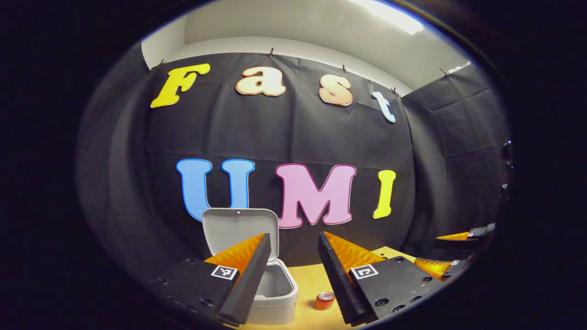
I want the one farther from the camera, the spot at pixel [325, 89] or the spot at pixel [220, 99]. The spot at pixel [325, 89] sits farther back.
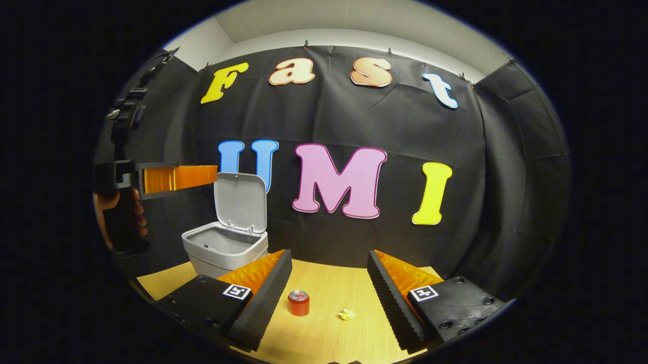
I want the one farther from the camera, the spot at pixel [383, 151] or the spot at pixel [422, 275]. The spot at pixel [383, 151] sits farther back.
